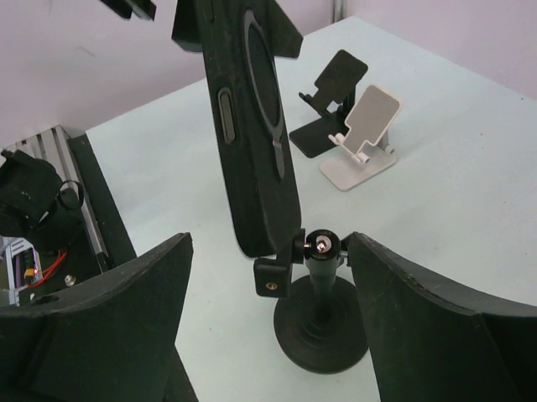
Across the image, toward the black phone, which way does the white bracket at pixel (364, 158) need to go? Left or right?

left

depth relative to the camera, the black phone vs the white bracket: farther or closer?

closer

